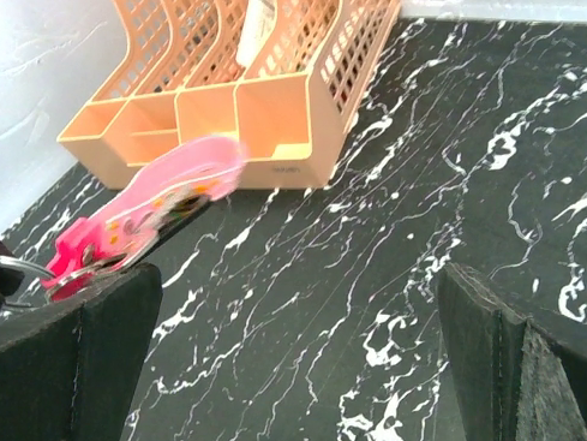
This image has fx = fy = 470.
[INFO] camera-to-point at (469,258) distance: 34.2 centimeters.
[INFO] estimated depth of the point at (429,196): 39.4 centimeters.
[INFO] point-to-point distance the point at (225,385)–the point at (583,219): 29.2 centimeters.
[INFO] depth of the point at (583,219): 32.2 centimeters.
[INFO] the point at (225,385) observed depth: 36.7 centimeters.
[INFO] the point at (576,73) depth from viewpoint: 40.8 centimeters.
